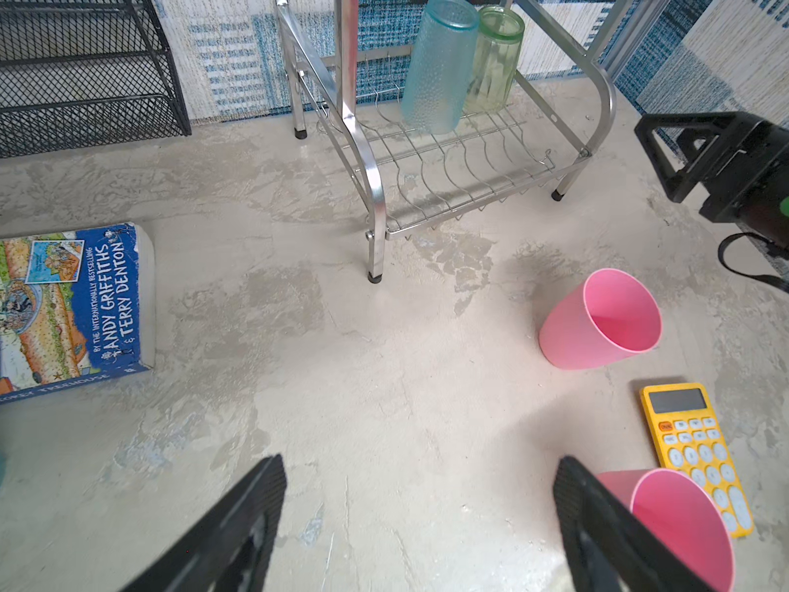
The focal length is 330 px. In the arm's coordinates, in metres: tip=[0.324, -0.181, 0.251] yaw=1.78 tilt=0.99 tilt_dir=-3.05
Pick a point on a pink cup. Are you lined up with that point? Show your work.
Pink cup: at (612, 294)
Spot straight below the gripper: (366, 485)
Gap right in the image ≈ 0.238 m
Gap up in the image ≈ 0.158 m
Image right, in the arm's axes = (cos(yaw), sin(yaw)) = (cos(1.78), sin(1.78)) = (-0.208, 0.978)
Image up, in the arm's axes = (-sin(yaw), cos(yaw)) = (-0.978, -0.208)
Move = gap right × image right + gap up × image up = 0.238 × (-0.208, 0.978) + 0.158 × (-0.978, -0.208) = (-0.204, 0.200) m
Target = tip + move = (0.324, -0.181) + (-0.204, 0.200) = (0.120, 0.019) m
Length of the move = √((-0.204)² + 0.200²) = 0.286 m
Lined up (within 0.02 m)? 0.286 ≥ 0.02, so no
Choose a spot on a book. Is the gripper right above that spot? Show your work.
Book: at (60, 290)
Spot straight below the gripper: (366, 485)
Gap right in the image ≈ -0.278 m
Gap up in the image ≈ 0.141 m
Image right, in the arm's axes = (cos(yaw), sin(yaw)) = (cos(1.78), sin(1.78)) = (-0.208, 0.978)
Image up, in the arm's axes = (-sin(yaw), cos(yaw)) = (-0.978, -0.208)
Move = gap right × image right + gap up × image up = -0.278 × (-0.208, 0.978) + 0.141 × (-0.978, -0.208) = (-0.080, -0.301) m
Target = tip + move = (0.324, -0.181) + (-0.080, -0.301) = (0.244, -0.482) m
Length of the move = √((-0.080)² + (-0.301)²) = 0.311 m
Lined up (within 0.02 m)? 0.311 ≥ 0.02, so no
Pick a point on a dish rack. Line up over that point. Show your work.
Dish rack: at (458, 171)
Spot straight below the gripper: (366, 485)
Gap right in the image ≈ 0.107 m
Gap up in the image ≈ 0.374 m
Image right, in the arm's axes = (cos(yaw), sin(yaw)) = (cos(1.78), sin(1.78)) = (-0.208, 0.978)
Image up, in the arm's axes = (-sin(yaw), cos(yaw)) = (-0.978, -0.208)
Move = gap right × image right + gap up × image up = 0.107 × (-0.208, 0.978) + 0.374 × (-0.978, -0.208) = (-0.388, 0.027) m
Target = tip + move = (0.324, -0.181) + (-0.388, 0.027) = (-0.064, -0.154) m
Length of the move = √((-0.388)² + 0.027²) = 0.389 m
Lined up to begin with (within 0.02 m)? 0.389 ≥ 0.02, so no
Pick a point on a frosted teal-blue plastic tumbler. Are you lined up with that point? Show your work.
Frosted teal-blue plastic tumbler: at (445, 48)
Spot straight below the gripper: (366, 485)
Gap right in the image ≈ 0.049 m
Gap up in the image ≈ 0.380 m
Image right, in the arm's axes = (cos(yaw), sin(yaw)) = (cos(1.78), sin(1.78)) = (-0.208, 0.978)
Image up, in the arm's axes = (-sin(yaw), cos(yaw)) = (-0.978, -0.208)
Move = gap right × image right + gap up × image up = 0.049 × (-0.208, 0.978) + 0.380 × (-0.978, -0.208) = (-0.382, -0.031) m
Target = tip + move = (0.324, -0.181) + (-0.382, -0.031) = (-0.058, -0.212) m
Length of the move = √((-0.382)² + (-0.031)²) = 0.383 m
Lined up (within 0.02 m)? 0.383 ≥ 0.02, so no
